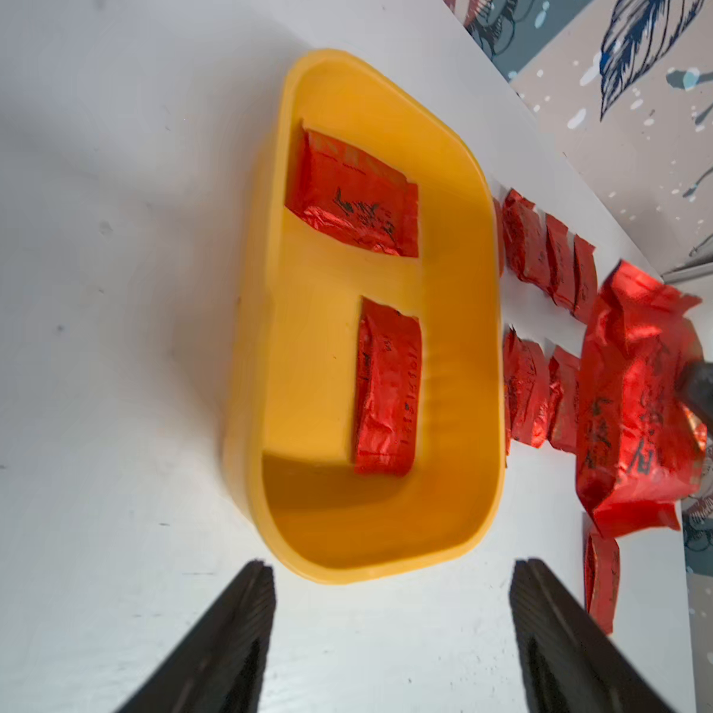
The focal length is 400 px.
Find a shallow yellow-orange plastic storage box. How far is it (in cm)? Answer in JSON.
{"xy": [309, 280], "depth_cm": 24.7}
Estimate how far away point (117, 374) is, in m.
0.178
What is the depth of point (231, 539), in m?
0.199
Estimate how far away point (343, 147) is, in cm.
25.7
